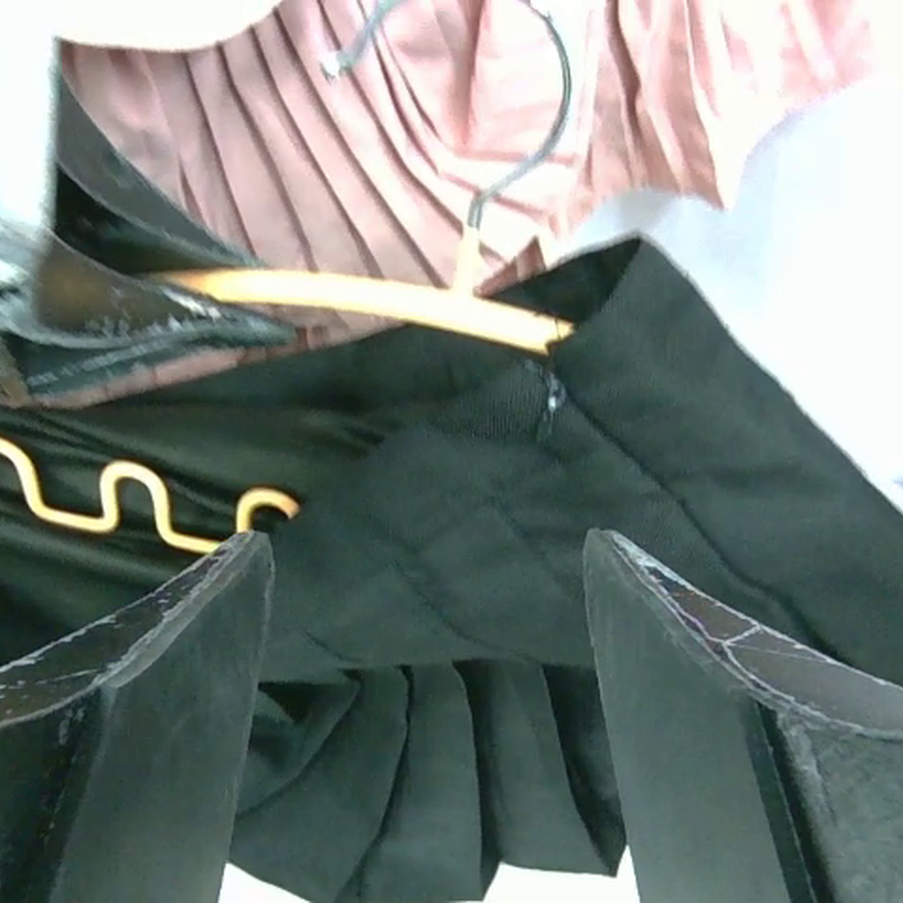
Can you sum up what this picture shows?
It shows a close view of dark and pink pleated clothing with a hanger on a white surface, seen between the dark jaws of a gripper.
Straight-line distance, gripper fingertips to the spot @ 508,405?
Around 8.5 cm
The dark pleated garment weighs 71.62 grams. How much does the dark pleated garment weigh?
71.62 grams
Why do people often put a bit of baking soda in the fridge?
It helps absorb unpleasant smells.
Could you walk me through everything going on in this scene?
A dark, pleated garment lies on a white surface with a pale yellowish hanger tucked into it, and pink pleated fabric is spread out behind it. Dark gripper jaws reach in from the lower left and lower right, and another dark, worn piece juts in at the upper left. A wavy yellow-orange strip also rests on the dark fabric at the left.
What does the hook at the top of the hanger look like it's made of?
Metal
